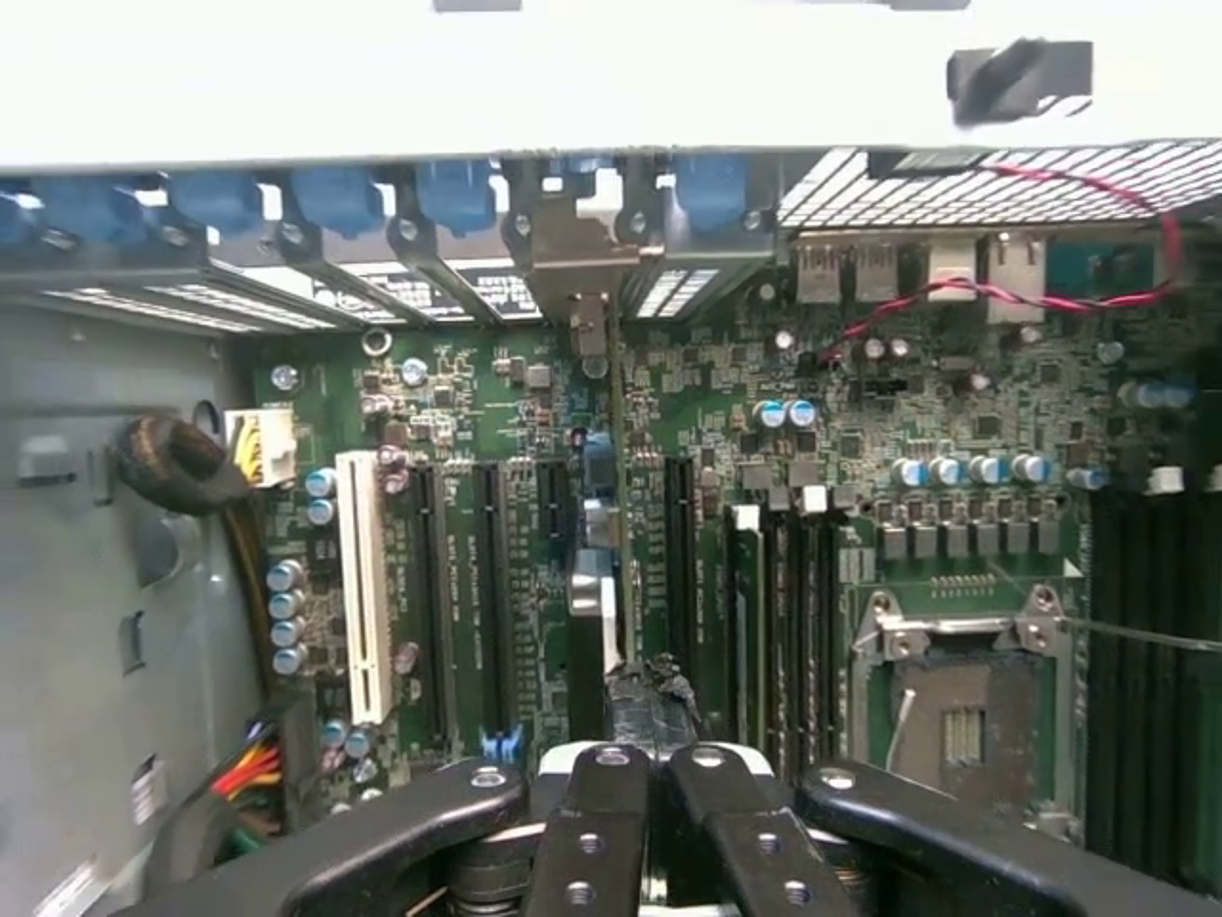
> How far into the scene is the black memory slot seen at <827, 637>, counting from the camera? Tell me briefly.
About 24.9 centimetres from the camera.
